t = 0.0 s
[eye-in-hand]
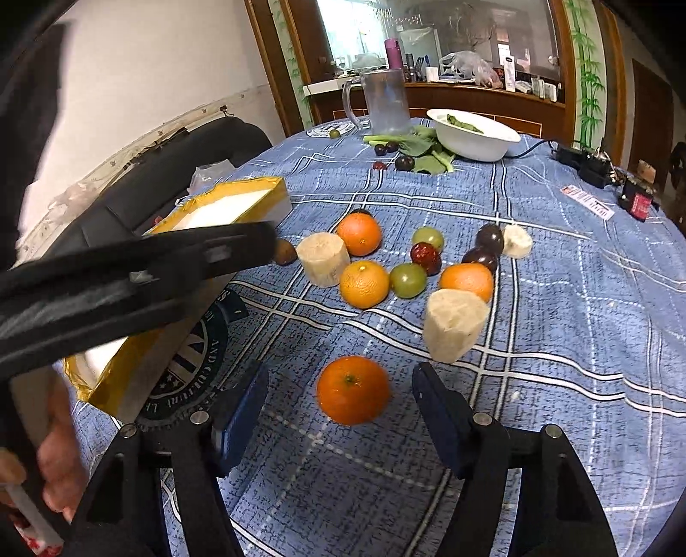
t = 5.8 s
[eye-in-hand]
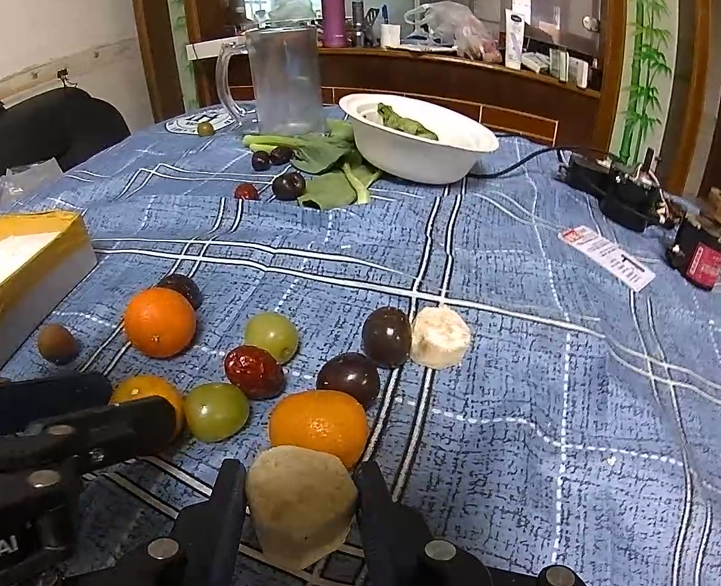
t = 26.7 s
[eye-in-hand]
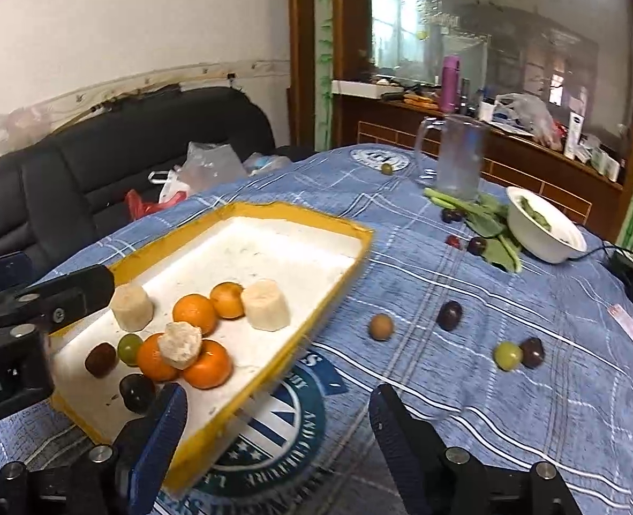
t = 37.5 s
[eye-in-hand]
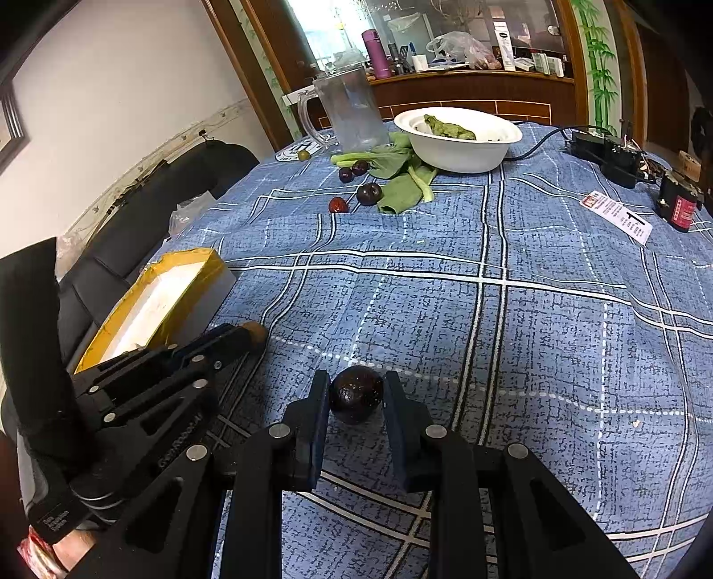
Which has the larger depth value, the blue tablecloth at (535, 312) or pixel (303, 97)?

pixel (303, 97)

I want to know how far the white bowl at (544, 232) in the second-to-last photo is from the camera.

roughly 359 mm

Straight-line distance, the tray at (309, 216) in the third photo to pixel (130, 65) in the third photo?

roughly 1218 mm

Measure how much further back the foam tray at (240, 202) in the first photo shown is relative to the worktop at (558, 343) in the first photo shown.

roughly 199 mm

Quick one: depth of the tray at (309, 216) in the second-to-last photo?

roughly 364 mm

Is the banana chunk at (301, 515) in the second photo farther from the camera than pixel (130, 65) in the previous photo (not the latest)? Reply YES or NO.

NO

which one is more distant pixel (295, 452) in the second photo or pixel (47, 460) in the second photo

pixel (295, 452) in the second photo

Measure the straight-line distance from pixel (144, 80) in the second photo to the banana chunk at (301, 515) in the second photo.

roughly 1871 mm

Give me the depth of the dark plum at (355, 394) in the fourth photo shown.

roughly 110 mm

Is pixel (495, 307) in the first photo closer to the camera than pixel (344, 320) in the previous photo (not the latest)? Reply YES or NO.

YES

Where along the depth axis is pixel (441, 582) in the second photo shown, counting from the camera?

roughly 63 mm

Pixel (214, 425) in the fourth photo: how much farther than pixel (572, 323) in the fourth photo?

roughly 36 mm

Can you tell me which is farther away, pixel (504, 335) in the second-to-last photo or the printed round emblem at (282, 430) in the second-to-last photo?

pixel (504, 335) in the second-to-last photo

